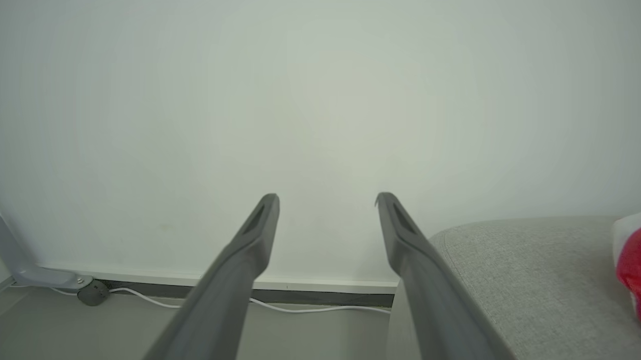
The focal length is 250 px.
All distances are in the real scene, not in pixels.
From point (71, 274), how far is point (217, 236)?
14.11 inches

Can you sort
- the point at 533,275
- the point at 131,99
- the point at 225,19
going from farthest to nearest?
the point at 131,99
the point at 225,19
the point at 533,275

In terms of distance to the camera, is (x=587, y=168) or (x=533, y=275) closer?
(x=533, y=275)

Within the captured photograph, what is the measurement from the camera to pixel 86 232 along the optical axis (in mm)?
502

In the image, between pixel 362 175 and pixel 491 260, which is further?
pixel 362 175

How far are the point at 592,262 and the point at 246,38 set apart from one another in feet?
1.429

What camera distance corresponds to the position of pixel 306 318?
1.643 feet

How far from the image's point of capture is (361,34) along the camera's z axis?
1.084 feet

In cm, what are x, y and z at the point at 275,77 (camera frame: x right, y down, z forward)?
(-6.4, -14.8, 36.1)

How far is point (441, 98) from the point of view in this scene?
359 millimetres

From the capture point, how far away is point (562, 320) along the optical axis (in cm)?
15.8

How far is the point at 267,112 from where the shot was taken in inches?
15.07

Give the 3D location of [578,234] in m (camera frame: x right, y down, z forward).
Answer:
(0.241, 0.051, 0.227)

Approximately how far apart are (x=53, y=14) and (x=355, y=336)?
0.707 meters

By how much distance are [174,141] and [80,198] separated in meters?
0.249

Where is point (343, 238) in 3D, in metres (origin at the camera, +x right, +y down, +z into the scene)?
(0.044, 0.109, 0.474)

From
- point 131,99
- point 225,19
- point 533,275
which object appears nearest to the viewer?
point 533,275

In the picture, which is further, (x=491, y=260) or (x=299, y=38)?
(x=299, y=38)

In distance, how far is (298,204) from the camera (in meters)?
0.449

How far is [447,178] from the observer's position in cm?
41.2

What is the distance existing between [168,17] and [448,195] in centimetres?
49.9

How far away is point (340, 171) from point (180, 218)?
0.316m

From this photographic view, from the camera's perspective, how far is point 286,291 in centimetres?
52.8
